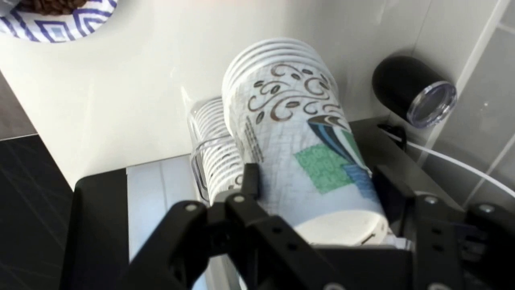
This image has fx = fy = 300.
Q: From end to end, how long is the black tumbler seen at column 415, row 93?
A: Probably 13.1 centimetres.
